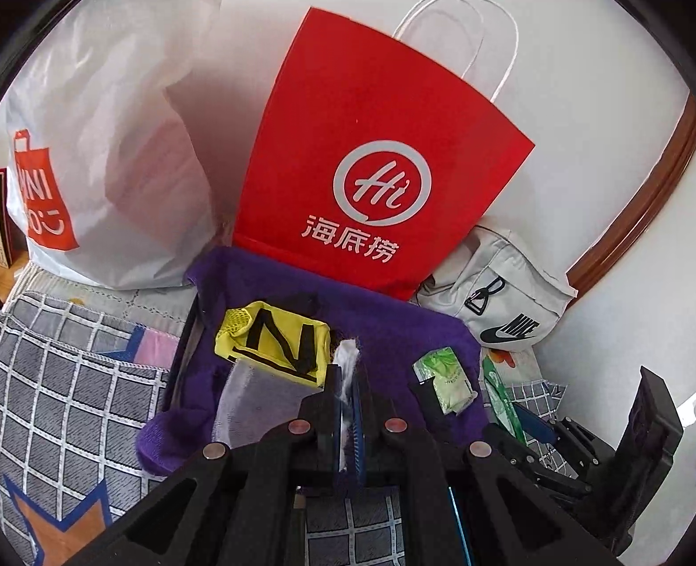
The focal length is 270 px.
From the camera's point of view, which is nearer: point x=562, y=243 or point x=550, y=137? Tell me briefly.
Going with point x=550, y=137.
If you measured from the camera, would point x=519, y=218 or point x=228, y=241 be closer? Tell me briefly.
Point x=228, y=241, it seems.
If you stretched a string from point x=550, y=137 straight to point x=426, y=230, how long would it be? Tell me briefly.
Roughly 29.6 cm.
What is the distance between the camera and point x=377, y=476? Answer in a sentence.
It's 5.9 cm away.
what depth is point x=426, y=230 at
Tell me briefly.
Depth: 25.9 cm.
What distance is point x=225, y=122 from the camera at? Answer in a sentence.
It's 24.9 cm away.
